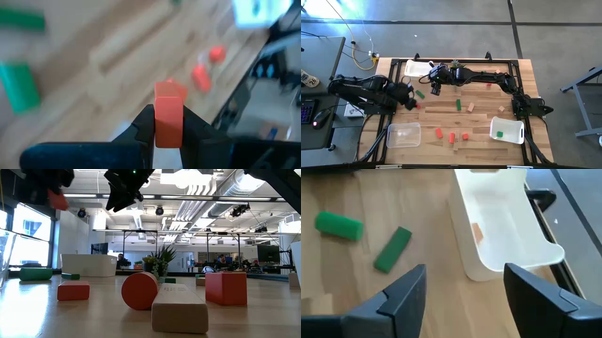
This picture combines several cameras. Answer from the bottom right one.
To grab the green cylinder at column 340, row 225, do I steer left or right?
left

hmm, the green bar at column 393, row 249... left of my hand or right?
left

Along the approach axis only, how far from the fingertips to the green bar at column 393, row 249?
approximately 19.7 cm

